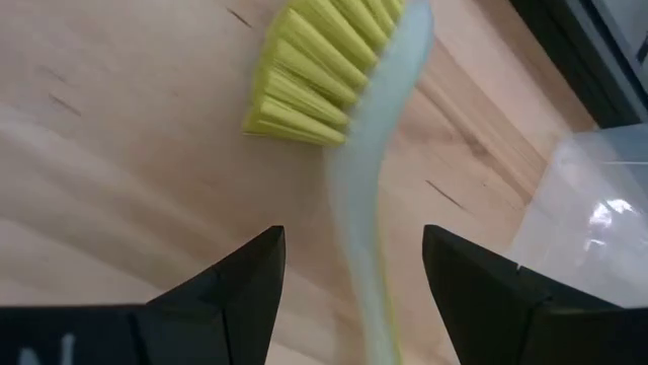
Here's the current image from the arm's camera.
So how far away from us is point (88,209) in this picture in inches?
3.7 in from the camera.
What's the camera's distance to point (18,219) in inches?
3.4 in or so.
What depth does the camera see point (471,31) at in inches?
Approximately 5.5 in.
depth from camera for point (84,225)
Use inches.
Depth: 3.7 in.
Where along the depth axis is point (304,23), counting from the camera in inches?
Roughly 3.3 in from the viewpoint.
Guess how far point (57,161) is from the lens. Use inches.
I'd estimate 3.5 in.
